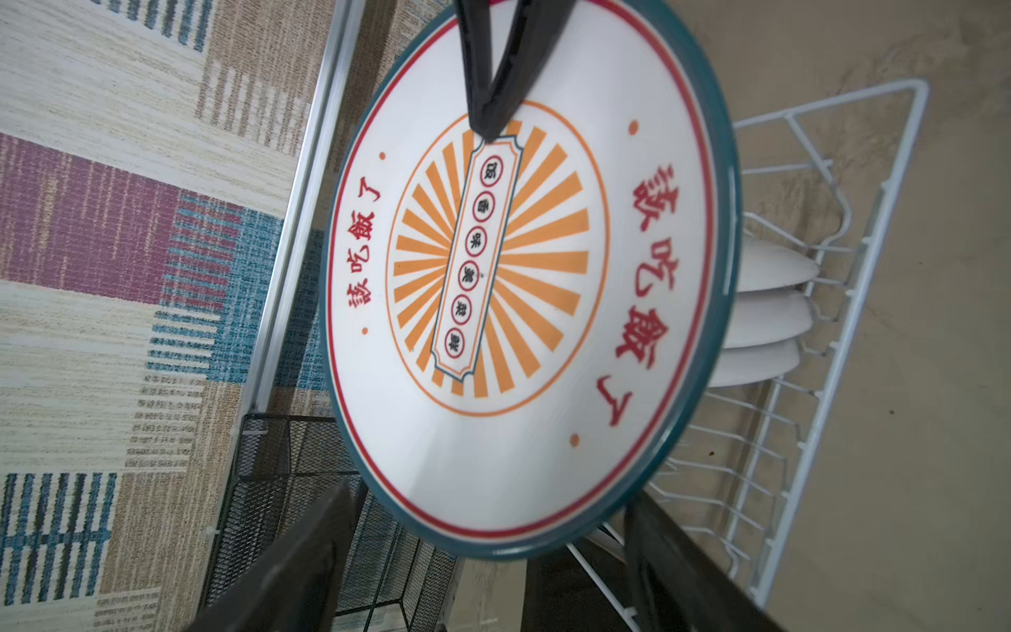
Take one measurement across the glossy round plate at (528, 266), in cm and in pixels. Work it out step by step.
Actual size: about 14.3 cm
Opposite edges: (525, 100), (539, 551)
Size in the image = sqrt((539 - 525)^2 + (551 - 100)^2) = 451 px
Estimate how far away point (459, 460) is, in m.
0.14
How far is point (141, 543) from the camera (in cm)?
46.3
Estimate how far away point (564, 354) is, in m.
0.12
